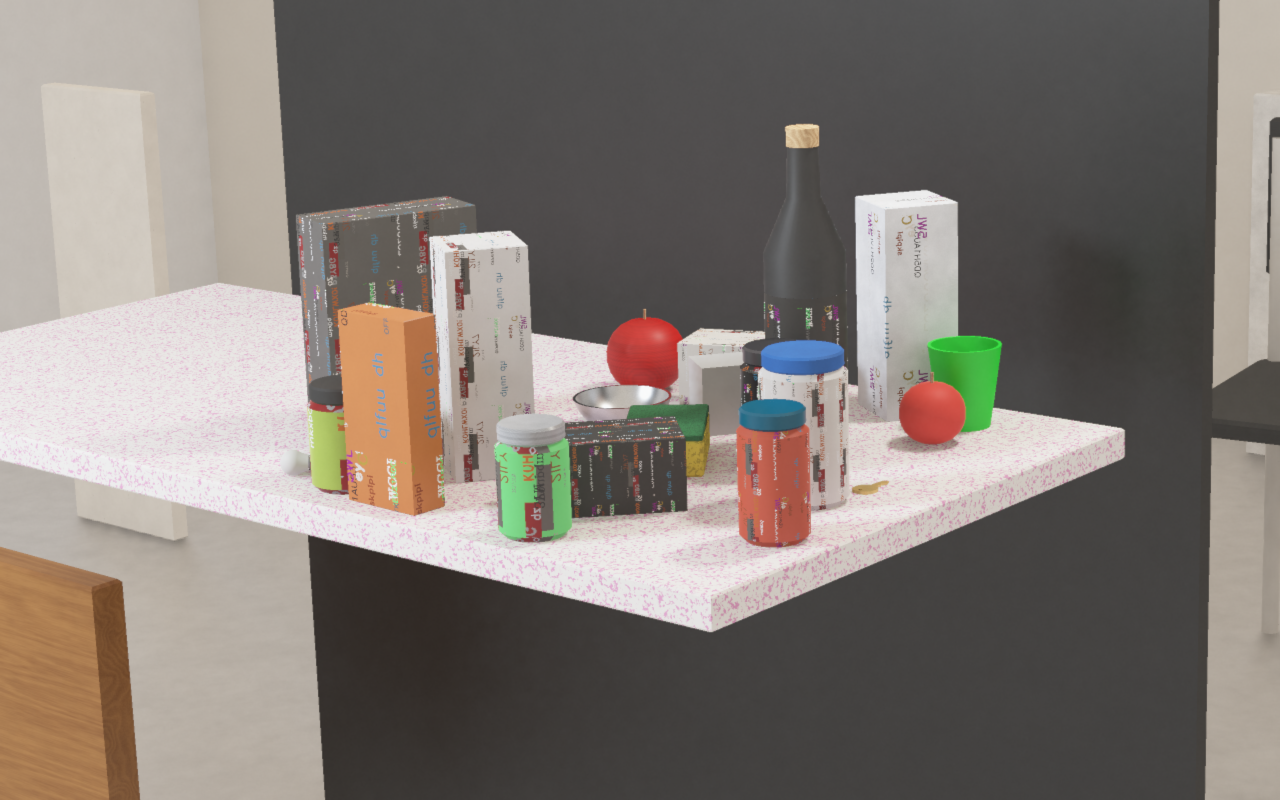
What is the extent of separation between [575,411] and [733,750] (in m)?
0.630

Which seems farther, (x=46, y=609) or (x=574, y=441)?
(x=46, y=609)

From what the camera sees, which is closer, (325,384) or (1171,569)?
(325,384)

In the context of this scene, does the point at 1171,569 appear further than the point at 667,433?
Yes

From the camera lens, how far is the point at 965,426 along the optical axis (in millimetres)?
2600

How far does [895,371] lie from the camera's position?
8.652ft

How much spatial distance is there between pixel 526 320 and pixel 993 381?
458 millimetres

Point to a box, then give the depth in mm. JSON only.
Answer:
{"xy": [902, 291], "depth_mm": 2621}

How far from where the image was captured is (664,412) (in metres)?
2.551

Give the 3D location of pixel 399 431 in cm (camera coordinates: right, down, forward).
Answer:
(-20.8, 2.7, 237.8)

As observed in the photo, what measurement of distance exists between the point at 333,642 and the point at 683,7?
106.5 cm

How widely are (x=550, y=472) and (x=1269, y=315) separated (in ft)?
7.851

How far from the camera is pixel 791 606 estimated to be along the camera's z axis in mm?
3085

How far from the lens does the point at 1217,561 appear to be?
16.122 feet

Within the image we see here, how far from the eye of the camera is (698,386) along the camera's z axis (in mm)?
2619

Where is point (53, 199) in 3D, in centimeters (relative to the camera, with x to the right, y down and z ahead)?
(-112.2, -38.4, 526.9)

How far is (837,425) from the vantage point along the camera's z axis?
2.351 metres

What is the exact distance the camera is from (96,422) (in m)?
2.748
